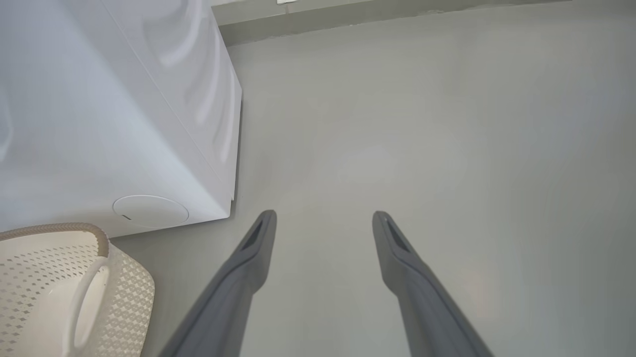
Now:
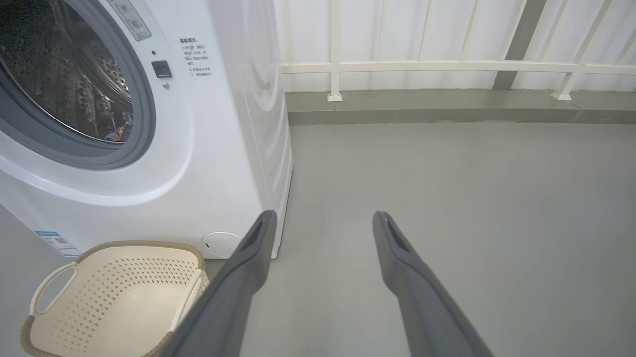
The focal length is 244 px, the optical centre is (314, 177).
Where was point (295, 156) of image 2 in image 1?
[243, 82]
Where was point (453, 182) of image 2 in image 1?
[447, 83]
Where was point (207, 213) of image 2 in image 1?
[94, 175]
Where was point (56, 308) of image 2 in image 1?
out of view
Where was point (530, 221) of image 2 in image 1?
[546, 119]
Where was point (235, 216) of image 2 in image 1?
[138, 172]
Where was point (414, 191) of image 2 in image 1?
[400, 102]
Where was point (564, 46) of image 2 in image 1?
out of view
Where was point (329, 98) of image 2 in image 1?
[278, 1]
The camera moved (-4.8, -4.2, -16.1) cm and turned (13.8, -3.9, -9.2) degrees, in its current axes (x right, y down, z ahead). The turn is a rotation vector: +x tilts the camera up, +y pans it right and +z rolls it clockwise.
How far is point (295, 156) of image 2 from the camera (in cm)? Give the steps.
In image 1: (243, 82)
Lens distortion: small
With the camera's turn undone = (243, 82) rotated by (-13.8, 3.9, 9.2) degrees = (275, 138)
Disparity in x = 275 - 295 = -20 px
Pixels from centre = 275 - 314 = -39 px
Depth = (focal length * move right - pixels from centre * move ahead) / disparity = (244 * (-4.8) - (-39) * (-16.1)) / (-20) = (-1171.2 - 627.9) / (-20) = -1799.1 / (-20) = 90.0 cm
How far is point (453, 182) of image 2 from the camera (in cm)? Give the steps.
In image 1: (447, 83)
Lens distortion: small
With the camera's turn undone = (447, 83) rotated by (-13.8, 3.9, 9.2) degrees = (471, 166)
Disparity in x = 471 - 453 = 18 px
Pixels from centre = 471 - 314 = 157 px
Depth = (focal length * move right - pixels from centre * move ahead) / disparity = (244 * (-4.8) - 157 * (-16.1)) / 18 = (-1171.2 - (-2527.7)) / 18 = 1356.5 / 18 = 75.4 cm
